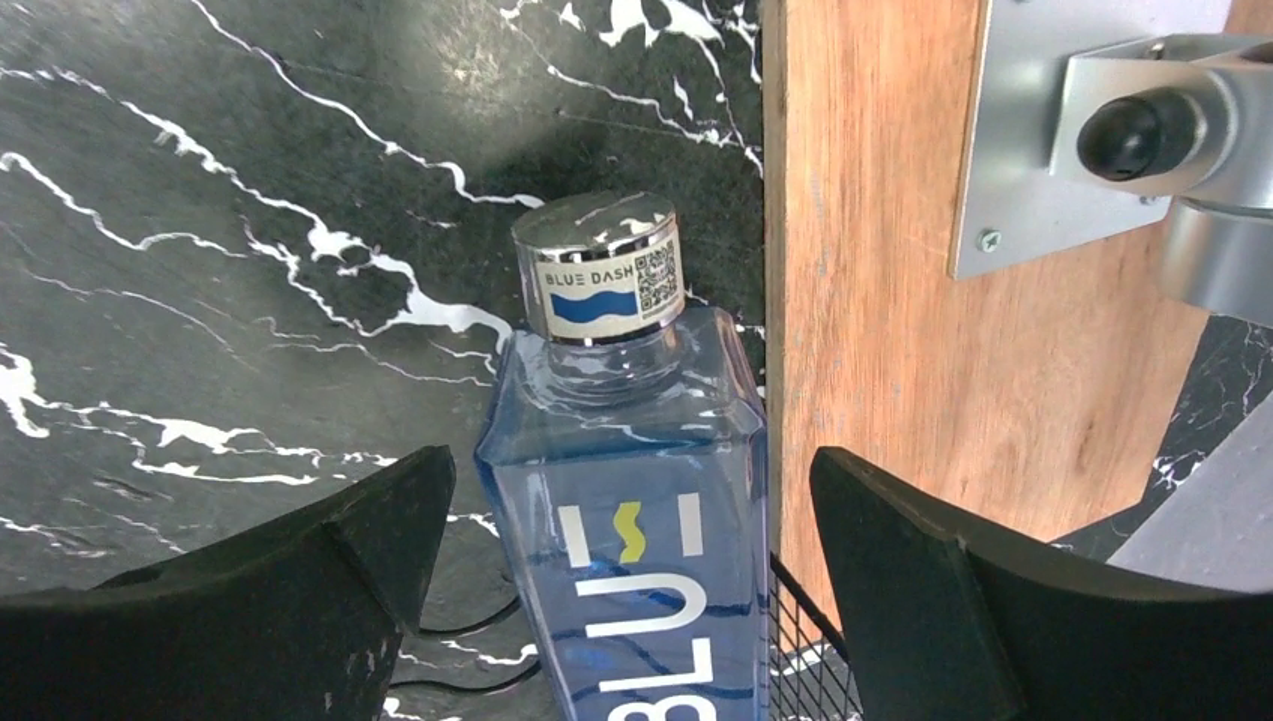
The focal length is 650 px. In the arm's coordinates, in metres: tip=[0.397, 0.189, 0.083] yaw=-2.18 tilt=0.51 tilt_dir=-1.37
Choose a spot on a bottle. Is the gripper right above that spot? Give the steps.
Bottle: at (620, 446)
Going straight down, the gripper lands at: (629, 450)
Offset right in the picture ≈ -0.008 m
Offset up in the picture ≈ 0.014 m
Picture right, in the arm's axes = (cos(yaw), sin(yaw)) = (cos(-2.18), sin(-2.18)) = (-0.572, -0.820)
Picture up, in the arm's axes = (-sin(yaw), cos(yaw)) = (0.820, -0.572)
Move = offset right × picture right + offset up × picture up = -0.008 × (-0.572, -0.820) + 0.014 × (0.820, -0.572) = (0.016, -0.001) m
Goal = tip + move = (0.397, 0.189) + (0.016, -0.001) = (0.413, 0.188) m
Distance to move = √(0.016² + (-0.001)²) = 0.016 m
Lined up (within 0.02 m)? 0.016 < 0.02, so yes
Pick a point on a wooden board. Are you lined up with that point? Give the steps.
Wooden board: at (993, 382)
Going straight down, the gripper lands at: (629, 450)
Offset right in the picture ≈ 0.173 m
Offset up in the picture ≈ -0.042 m (measured parallel to the ground, though from here the point appears above the landing spot)
Picture right, in the arm's axes = (cos(yaw), sin(yaw)) = (cos(-2.18), sin(-2.18)) = (-0.572, -0.820)
Picture up, in the arm's axes = (-sin(yaw), cos(yaw)) = (0.820, -0.572)
Move = offset right × picture right + offset up × picture up = 0.173 × (-0.572, -0.820) + (-0.042) × (0.820, -0.572) = (-0.133, -0.118) m
Goal = tip + move = (0.397, 0.189) + (-0.133, -0.118) = (0.264, 0.071) m
Distance to move = √((-0.133)² + (-0.118)²) = 0.178 m
Lined up (within 0.02 m)? 0.178 ≥ 0.02, so no
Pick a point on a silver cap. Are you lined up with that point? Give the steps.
Silver cap: at (598, 241)
Going straight down, the gripper lands at: (629, 450)
Offset right in the picture ≈ -0.007 m
Offset up in the picture ≈ 0.051 m
Picture right, in the arm's axes = (cos(yaw), sin(yaw)) = (cos(-2.18), sin(-2.18)) = (-0.572, -0.820)
Picture up, in the arm's axes = (-sin(yaw), cos(yaw)) = (0.820, -0.572)
Move = offset right × picture right + offset up × picture up = -0.007 × (-0.572, -0.820) + 0.051 × (0.820, -0.572) = (0.046, -0.023) m
Goal = tip + move = (0.397, 0.189) + (0.046, -0.023) = (0.443, 0.166) m
Distance to move = √(0.046² + (-0.023)²) = 0.051 m
Lined up (within 0.02 m)? 0.051 ≥ 0.02, so no
